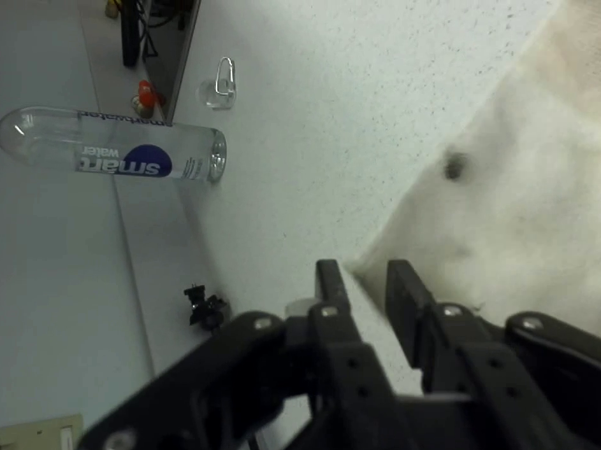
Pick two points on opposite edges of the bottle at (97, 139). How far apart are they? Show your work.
Real size ≈ 7.0 cm
Edges: (94, 171), (100, 113)
Size in the image = √((100 − 94)² + (171 − 113)²) = 58 px
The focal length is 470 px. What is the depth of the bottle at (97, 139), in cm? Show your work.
Distance = focal length × real size / size in the image = 470 × 7.0 / 58 = 56.7 cm
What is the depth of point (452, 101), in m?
0.30
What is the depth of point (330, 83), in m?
0.42
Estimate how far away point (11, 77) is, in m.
0.99
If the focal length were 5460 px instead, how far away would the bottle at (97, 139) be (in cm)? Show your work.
Distance = focal length × real size / size in the image = 5460 × 7.0 / 58 = 659.0 cm
